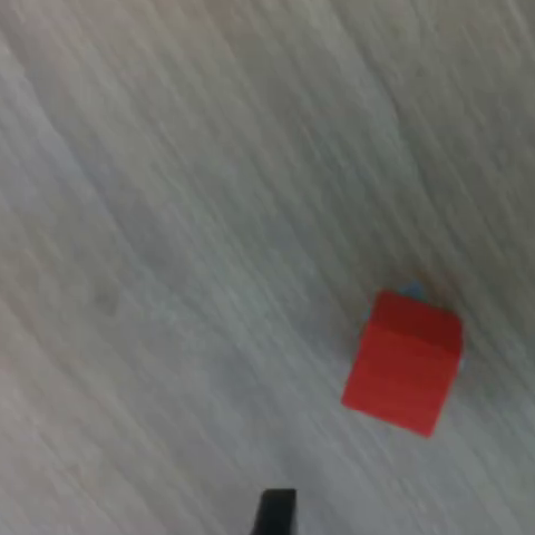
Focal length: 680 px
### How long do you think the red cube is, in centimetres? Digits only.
3.4

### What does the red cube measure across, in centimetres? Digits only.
2.4

